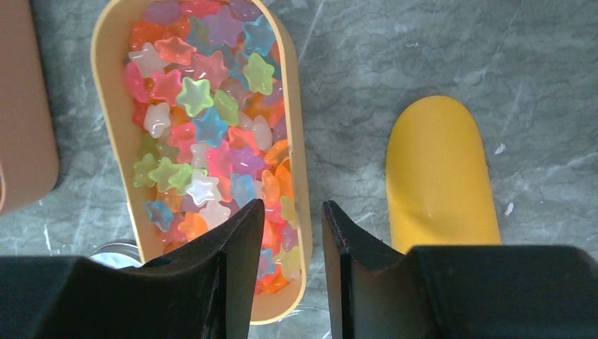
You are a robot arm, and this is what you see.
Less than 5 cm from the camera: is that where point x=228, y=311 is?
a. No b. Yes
a
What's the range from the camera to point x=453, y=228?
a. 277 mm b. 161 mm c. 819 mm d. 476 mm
b
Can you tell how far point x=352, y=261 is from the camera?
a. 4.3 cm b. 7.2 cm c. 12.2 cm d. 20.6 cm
b
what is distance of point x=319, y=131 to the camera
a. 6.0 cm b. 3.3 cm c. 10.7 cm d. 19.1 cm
d
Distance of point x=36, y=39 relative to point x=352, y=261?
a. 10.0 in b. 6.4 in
a
